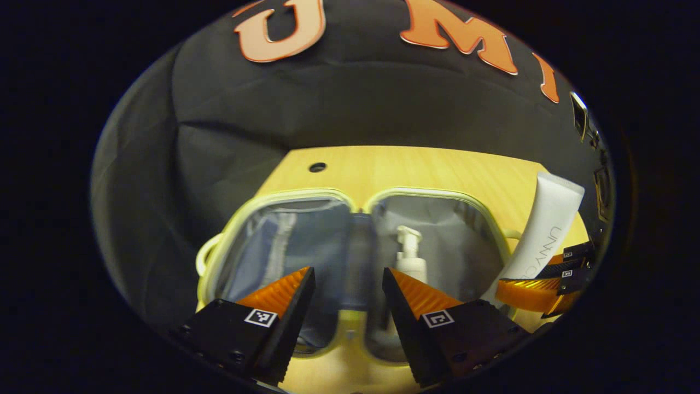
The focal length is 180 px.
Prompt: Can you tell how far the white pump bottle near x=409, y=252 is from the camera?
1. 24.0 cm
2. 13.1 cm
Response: 1

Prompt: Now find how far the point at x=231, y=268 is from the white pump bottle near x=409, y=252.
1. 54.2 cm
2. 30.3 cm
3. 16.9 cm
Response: 2

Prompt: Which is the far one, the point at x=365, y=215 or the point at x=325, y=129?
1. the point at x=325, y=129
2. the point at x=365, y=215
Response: 1

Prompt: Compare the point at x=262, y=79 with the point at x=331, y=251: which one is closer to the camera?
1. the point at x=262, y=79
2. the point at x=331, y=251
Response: 2

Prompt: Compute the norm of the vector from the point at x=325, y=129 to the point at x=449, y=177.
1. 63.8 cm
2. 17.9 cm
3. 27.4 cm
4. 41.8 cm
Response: 4

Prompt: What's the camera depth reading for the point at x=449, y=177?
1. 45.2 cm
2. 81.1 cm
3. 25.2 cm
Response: 1

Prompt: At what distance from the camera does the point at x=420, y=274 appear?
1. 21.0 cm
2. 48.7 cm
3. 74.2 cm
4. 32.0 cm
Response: 1

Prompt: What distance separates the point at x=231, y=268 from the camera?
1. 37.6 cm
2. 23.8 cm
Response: 2

